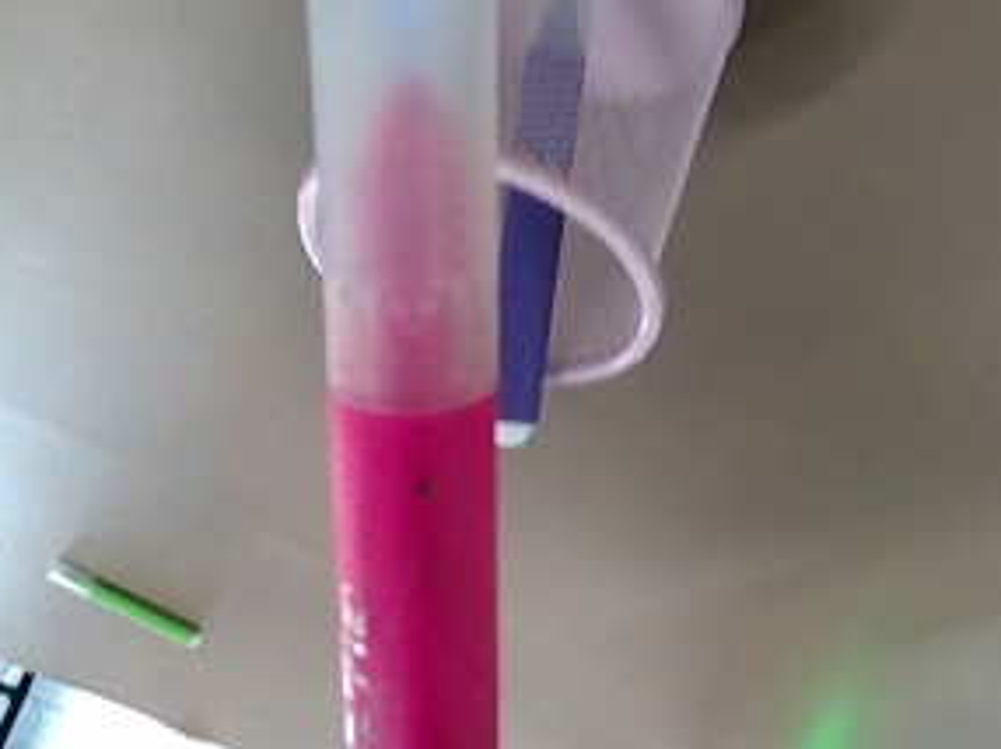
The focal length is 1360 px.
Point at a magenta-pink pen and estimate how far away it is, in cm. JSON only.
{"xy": [400, 33], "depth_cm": 10.4}
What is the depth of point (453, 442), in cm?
11.6
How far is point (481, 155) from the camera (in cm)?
11.0
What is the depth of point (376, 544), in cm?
12.0
